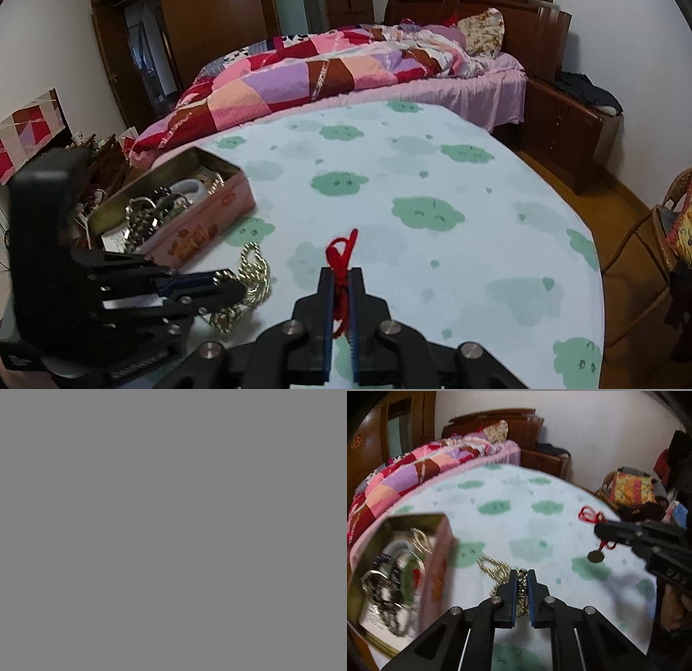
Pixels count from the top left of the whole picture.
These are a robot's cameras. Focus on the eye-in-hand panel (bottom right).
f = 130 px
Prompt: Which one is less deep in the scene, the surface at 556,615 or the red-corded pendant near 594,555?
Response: The surface at 556,615

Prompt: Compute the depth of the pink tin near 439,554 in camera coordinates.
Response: 137 mm

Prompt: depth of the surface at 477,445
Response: 1013 mm

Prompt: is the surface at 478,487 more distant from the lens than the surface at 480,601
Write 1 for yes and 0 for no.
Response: 1

